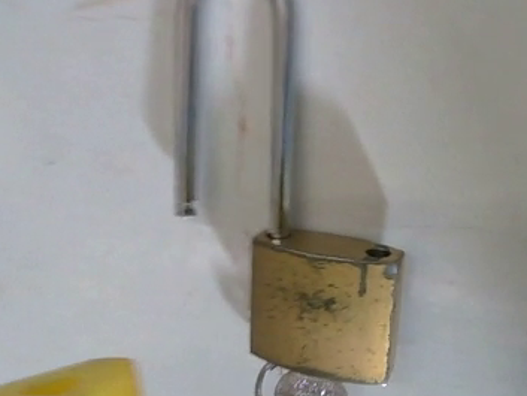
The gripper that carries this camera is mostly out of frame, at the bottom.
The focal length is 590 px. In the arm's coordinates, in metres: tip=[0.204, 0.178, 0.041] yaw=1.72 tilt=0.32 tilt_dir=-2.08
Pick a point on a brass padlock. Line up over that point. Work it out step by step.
Brass padlock: pixel (326, 305)
Where the gripper would land: (382, 334)
Error right in the image: about -0.011 m
Error up in the image: about 0.005 m
Image right, in the arm's axes = (cos(yaw), sin(yaw)) = (cos(1.72), sin(1.72)) = (-0.149, 0.989)
Image up, in the arm's axes = (-sin(yaw), cos(yaw)) = (-0.989, -0.149)
Move = error right * image right + error up * image up = -0.011 * (-0.149, 0.989) + 0.005 * (-0.989, -0.149) = (-0.003, -0.012) m
New position = tip + move = (0.204, 0.178) + (-0.003, -0.012) = (0.201, 0.166) m
Distance to move = sqrt((-0.003)^2 + (-0.012)^2) = 0.012 m
Lined up already (within 0.02 m)? 0.012 < 0.02, so yes
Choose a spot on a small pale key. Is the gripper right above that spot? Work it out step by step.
Small pale key: pixel (311, 395)
Where the gripper would land: (382, 334)
Error right in the image: about -0.019 m
Error up in the image: about -0.024 m
Image right, in the arm's axes = (cos(yaw), sin(yaw)) = (cos(1.72), sin(1.72)) = (-0.149, 0.989)
Image up, in the arm's axes = (-sin(yaw), cos(yaw)) = (-0.989, -0.149)
Move = error right * image right + error up * image up = -0.019 * (-0.149, 0.989) + (-0.024) * (-0.989, -0.149) = (0.027, -0.015) m
New position = tip + move = (0.204, 0.178) + (0.027, -0.015) = (0.231, 0.163) m
Distance to move = sqrt(0.027^2 + (-0.015)^2) = 0.031 m
Lined up (within 0.02 m)? 0.031 >= 0.02, so no
